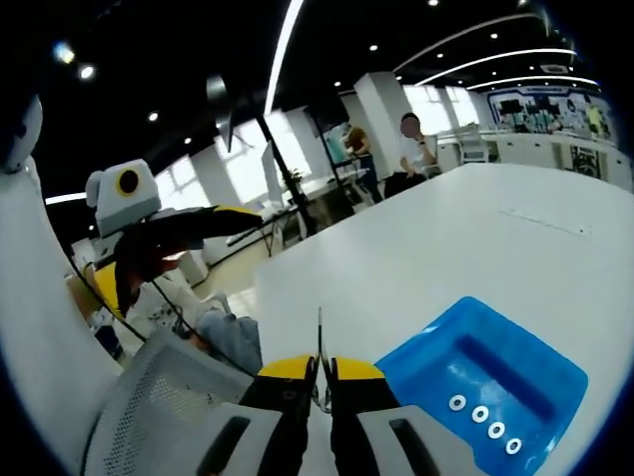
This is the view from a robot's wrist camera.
**Question:** i need the depth for the spot at (297, 305)
Say it as you would aloud.
**Answer:** thirty-eight centimetres

**Question:** Depth difference? the spot at (197, 303) vs. the spot at (327, 313). Say it as you would aloud.
**Answer:** fifty-eight centimetres

**Question:** Estimate the real-world distance between the spot at (162, 328) and the spot at (269, 289). Say it as you would aloud.
**Answer:** thirty-one centimetres

**Question:** How far are the spot at (297, 305) and the spot at (327, 313) from each other? Say it as you would aloud.
**Answer:** eight centimetres

**Question:** Is it more than 100 centimetres from the camera to the spot at (269, 289)? Answer yes or no.
**Answer:** no

**Question:** Need depth of the spot at (435, 201) from the camera. Say it as you would aloud.
**Answer:** fifty-six centimetres

**Question:** Depth-wise, which is further back, the spot at (162, 328) or the spot at (172, 160)?
**Answer:** the spot at (172, 160)

